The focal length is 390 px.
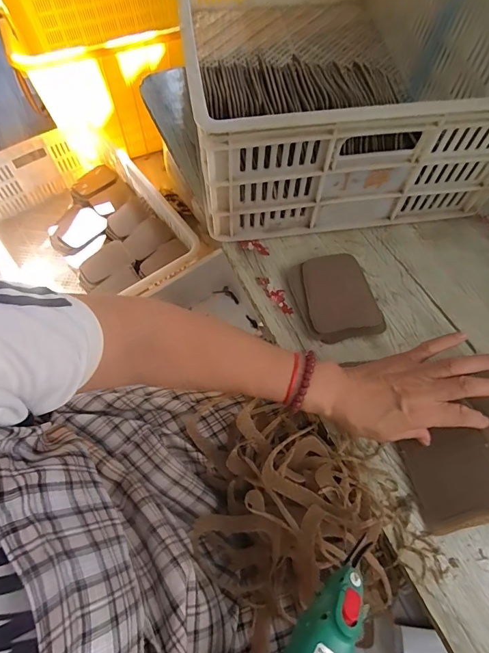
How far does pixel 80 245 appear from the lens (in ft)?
3.968

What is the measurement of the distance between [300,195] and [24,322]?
380 mm

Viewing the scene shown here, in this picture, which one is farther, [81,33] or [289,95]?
[81,33]

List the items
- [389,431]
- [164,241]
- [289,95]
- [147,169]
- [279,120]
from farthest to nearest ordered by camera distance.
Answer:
[147,169]
[164,241]
[289,95]
[279,120]
[389,431]

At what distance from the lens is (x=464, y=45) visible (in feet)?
1.908

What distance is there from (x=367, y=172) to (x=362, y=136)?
0.204ft

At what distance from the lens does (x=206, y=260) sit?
104.4cm

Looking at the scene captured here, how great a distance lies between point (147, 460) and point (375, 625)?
27.80 inches

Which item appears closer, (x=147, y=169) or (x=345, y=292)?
(x=345, y=292)

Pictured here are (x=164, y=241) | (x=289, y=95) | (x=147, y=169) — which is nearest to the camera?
(x=289, y=95)

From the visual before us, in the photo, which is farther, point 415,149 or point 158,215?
point 158,215

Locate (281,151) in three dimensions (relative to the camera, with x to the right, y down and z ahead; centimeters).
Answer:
(4.2, -19.7, 44.5)

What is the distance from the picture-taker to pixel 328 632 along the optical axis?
0.956 ft

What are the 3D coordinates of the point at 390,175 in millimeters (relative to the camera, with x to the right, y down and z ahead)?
(189, -195, 509)

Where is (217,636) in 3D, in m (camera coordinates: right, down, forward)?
(-0.023, 0.266, 0.338)

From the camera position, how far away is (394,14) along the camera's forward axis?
30.50 inches

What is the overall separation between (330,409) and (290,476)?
0.288ft

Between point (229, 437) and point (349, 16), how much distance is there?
93.4 cm

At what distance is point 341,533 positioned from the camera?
1.275 feet

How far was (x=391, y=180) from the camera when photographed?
1.697 feet

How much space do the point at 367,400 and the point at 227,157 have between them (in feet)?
0.968

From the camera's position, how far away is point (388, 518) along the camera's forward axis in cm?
40.1

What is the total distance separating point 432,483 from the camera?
15.87 inches
